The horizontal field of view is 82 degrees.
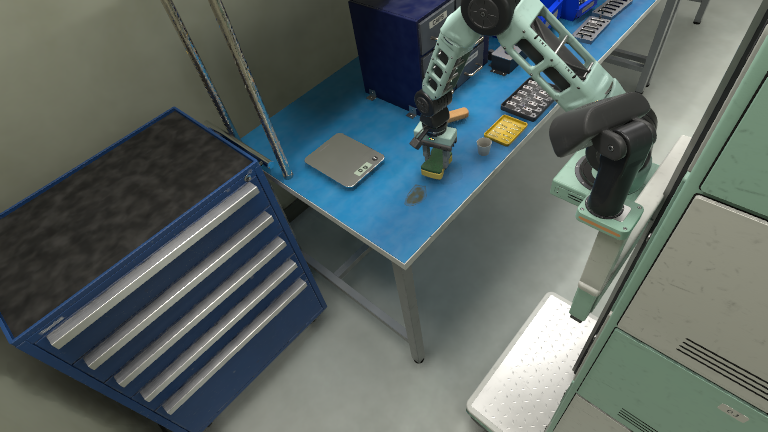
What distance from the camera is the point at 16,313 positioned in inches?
39.68

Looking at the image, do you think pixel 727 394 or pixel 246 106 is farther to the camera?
pixel 246 106

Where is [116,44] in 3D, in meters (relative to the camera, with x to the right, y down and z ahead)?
(-0.833, -0.534, 1.381)

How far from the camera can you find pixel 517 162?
2.425 metres

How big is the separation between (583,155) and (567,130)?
0.525m

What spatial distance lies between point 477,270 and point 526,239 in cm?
29.2

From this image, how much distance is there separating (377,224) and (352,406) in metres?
0.863

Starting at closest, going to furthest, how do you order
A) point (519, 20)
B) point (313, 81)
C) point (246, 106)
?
1. point (519, 20)
2. point (246, 106)
3. point (313, 81)

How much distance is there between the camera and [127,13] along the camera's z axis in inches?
53.75

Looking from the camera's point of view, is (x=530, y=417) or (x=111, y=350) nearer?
(x=111, y=350)

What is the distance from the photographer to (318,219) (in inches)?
92.57

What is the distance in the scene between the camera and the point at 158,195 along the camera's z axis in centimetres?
119.9

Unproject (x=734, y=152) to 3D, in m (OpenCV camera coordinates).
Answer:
(0.307, -0.056, 0.389)

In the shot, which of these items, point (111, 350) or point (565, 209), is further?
point (565, 209)

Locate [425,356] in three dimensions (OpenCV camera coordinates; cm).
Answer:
(16.9, 57.1, 180.4)

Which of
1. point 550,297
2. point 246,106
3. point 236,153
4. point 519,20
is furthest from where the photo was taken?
point 246,106

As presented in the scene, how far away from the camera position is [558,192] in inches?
39.84

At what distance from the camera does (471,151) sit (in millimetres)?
1378

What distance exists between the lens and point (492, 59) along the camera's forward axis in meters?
1.611

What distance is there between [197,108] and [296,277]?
0.744 meters

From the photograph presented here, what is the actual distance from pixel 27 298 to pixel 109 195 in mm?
323

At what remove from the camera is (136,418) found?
4.959 feet

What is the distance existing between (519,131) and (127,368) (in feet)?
4.353
